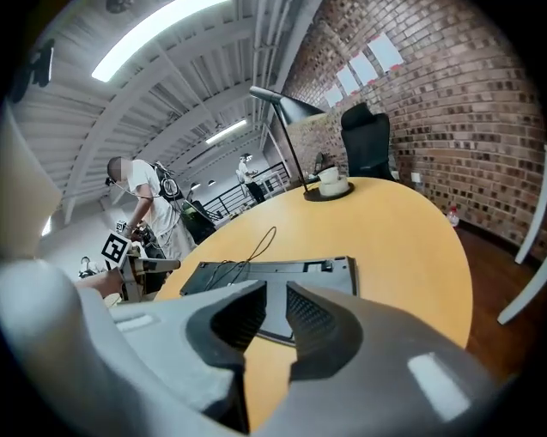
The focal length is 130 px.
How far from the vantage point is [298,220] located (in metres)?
0.415

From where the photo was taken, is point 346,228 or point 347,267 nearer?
point 347,267

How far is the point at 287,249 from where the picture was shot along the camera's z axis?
308mm

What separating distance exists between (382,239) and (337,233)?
0.312 feet

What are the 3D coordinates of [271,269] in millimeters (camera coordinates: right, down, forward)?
(-3, 94, 231)

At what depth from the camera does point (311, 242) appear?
0.941 ft

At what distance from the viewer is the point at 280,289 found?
0.612ft

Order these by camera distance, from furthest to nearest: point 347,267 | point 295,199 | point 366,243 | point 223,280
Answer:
point 295,199 > point 223,280 > point 366,243 > point 347,267

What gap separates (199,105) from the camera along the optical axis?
2023mm

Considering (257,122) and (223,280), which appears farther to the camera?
(257,122)

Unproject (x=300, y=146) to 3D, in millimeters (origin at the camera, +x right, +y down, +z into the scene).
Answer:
(686, -1809, 2957)

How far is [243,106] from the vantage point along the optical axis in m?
2.991

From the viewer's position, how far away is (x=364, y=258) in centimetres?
17.9

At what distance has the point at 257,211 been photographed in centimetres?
76.4

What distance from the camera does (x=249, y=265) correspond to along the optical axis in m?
0.267

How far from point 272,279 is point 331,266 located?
100 mm

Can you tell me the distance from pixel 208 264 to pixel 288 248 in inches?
9.48

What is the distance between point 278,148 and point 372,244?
505.4 cm

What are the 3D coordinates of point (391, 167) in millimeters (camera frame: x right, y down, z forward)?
(1247, -533, 1032)

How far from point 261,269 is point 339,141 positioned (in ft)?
6.910

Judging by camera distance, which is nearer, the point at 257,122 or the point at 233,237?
the point at 233,237

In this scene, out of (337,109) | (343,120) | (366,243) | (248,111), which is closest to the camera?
(366,243)

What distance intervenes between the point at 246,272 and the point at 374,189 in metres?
0.433
